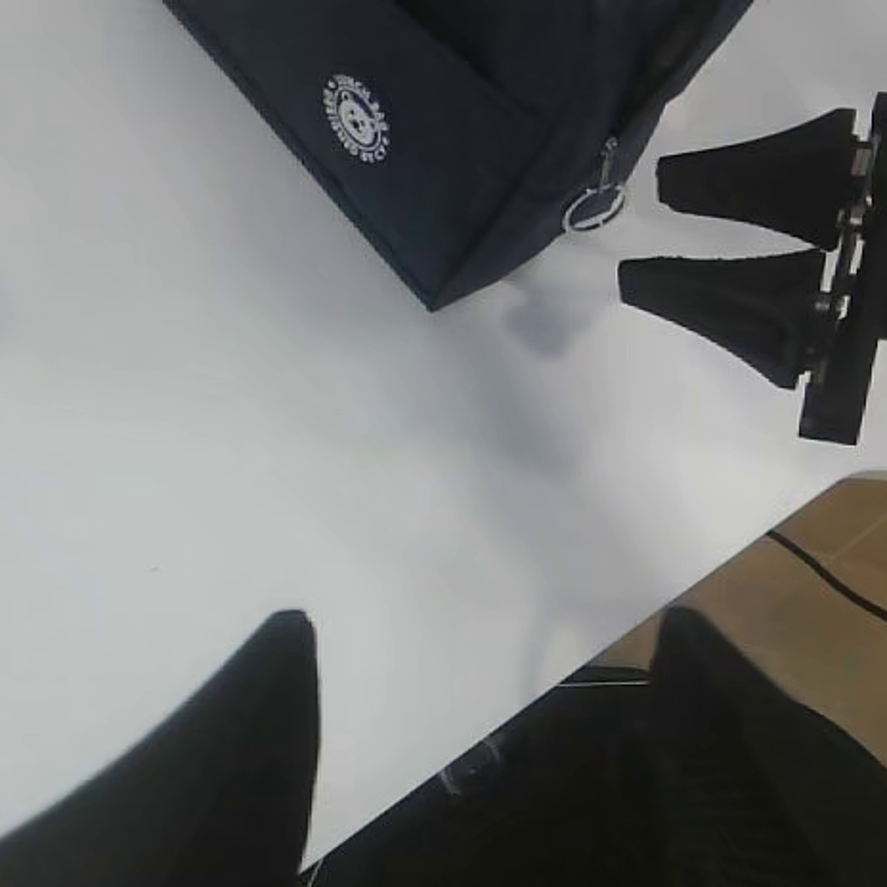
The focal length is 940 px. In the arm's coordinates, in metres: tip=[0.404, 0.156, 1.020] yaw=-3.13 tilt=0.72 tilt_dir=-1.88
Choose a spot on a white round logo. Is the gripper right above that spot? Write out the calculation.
White round logo: at (350, 106)
Spot straight below the gripper: (288, 708)
Offset right in the image ≈ 0.002 m
Offset up in the image ≈ 0.224 m
Image right, in the arm's axes = (cos(yaw), sin(yaw)) = (cos(-3.13), sin(-3.13)) = (-1.000, -0.012)
Image up, in the arm's axes = (-sin(yaw), cos(yaw)) = (0.012, -1.000)
Move = offset right * image right + offset up * image up = 0.002 * (-1.000, -0.012) + 0.224 * (0.012, -1.000) = (0.001, -0.224) m
New position = tip + move = (0.404, 0.156) + (0.001, -0.224) = (0.405, -0.068) m
Distance to move = sqrt(0.001^2 + (-0.224)^2) = 0.224 m
Lined up (within 0.02 m)? 0.224 >= 0.02, so no
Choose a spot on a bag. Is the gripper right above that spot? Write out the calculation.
Bag: at (471, 129)
Spot straight below the gripper: (288, 708)
Offset right in the image ≈ 0.039 m
Offset up in the image ≈ 0.195 m
Image right, in the arm's axes = (cos(yaw), sin(yaw)) = (cos(-3.13), sin(-3.13)) = (-1.000, -0.012)
Image up, in the arm's axes = (-sin(yaw), cos(yaw)) = (0.012, -1.000)
Move = offset right * image right + offset up * image up = 0.039 * (-1.000, -0.012) + 0.195 * (0.012, -1.000) = (-0.037, -0.195) m
New position = tip + move = (0.404, 0.156) + (-0.037, -0.195) = (0.367, -0.039) m
Distance to move = sqrt((-0.037)^2 + (-0.195)^2) = 0.198 m
Lined up (within 0.02 m)? 0.198 >= 0.02, so no
